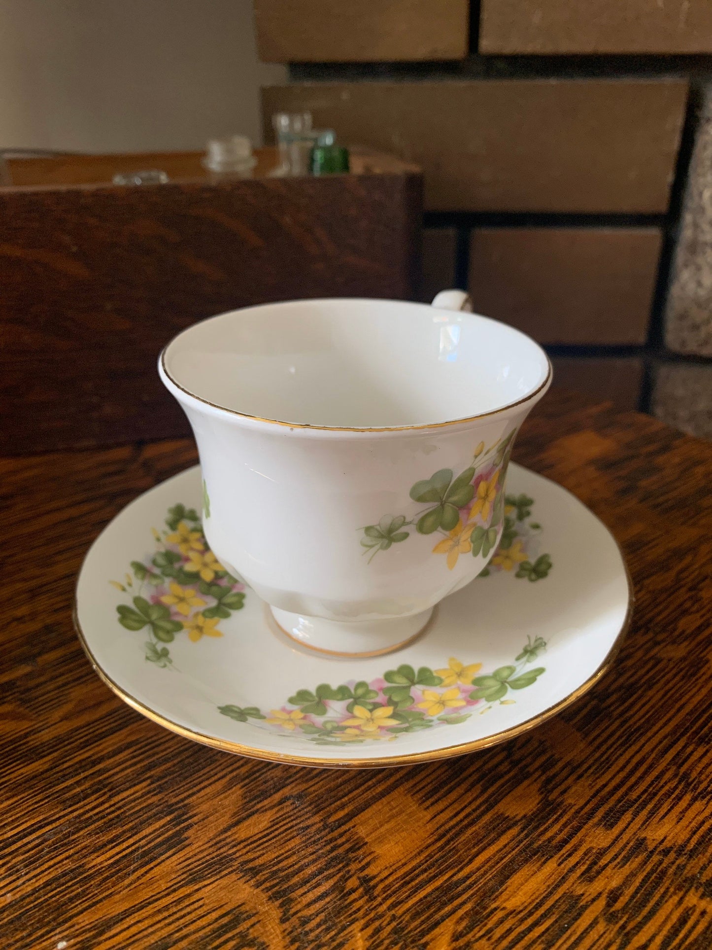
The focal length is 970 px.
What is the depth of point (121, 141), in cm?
46.0
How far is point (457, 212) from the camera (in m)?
0.446
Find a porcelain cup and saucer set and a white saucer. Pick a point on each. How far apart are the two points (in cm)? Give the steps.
Porcelain cup and saucer set: at (352, 545), depth: about 23.2 cm
White saucer: at (353, 696), depth: about 24.4 cm
Difference in the image plane: about 3.9 cm
Depth difference = 24.4 - 23.2 = 1.2 cm
Distance = sqrt(difference in the image plane^2 + depth difference^2) = sqrt(3.9^2 + 1.2^2) = 4.1 cm
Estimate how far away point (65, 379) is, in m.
0.347
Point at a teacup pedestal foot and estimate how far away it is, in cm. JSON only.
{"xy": [351, 632], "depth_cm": 25.8}
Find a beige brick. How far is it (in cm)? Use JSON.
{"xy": [513, 139], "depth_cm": 42.6}
